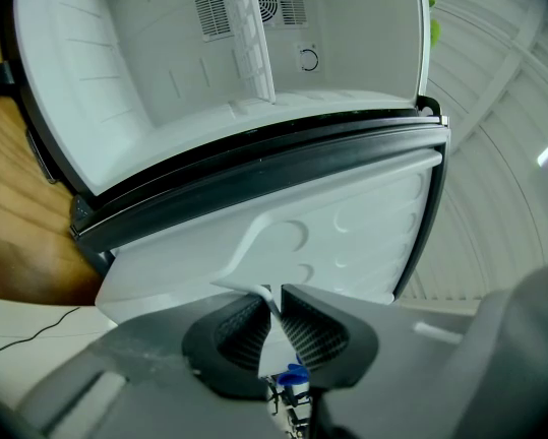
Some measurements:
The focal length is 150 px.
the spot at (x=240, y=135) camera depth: 12.1 cm
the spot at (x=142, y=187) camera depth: 8.9 cm
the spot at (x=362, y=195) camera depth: 14.2 cm
